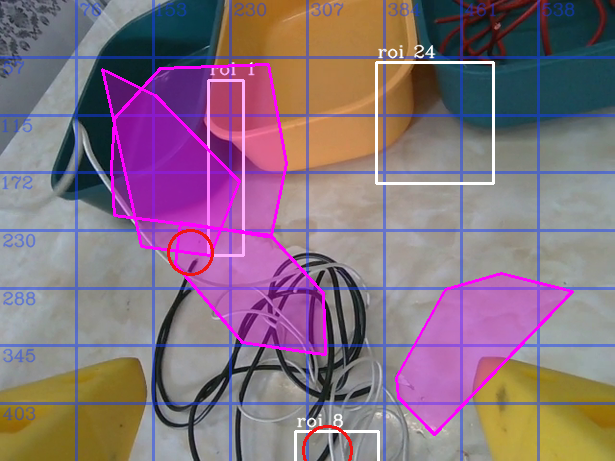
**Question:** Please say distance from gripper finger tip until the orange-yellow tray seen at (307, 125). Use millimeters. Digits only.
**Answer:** 186

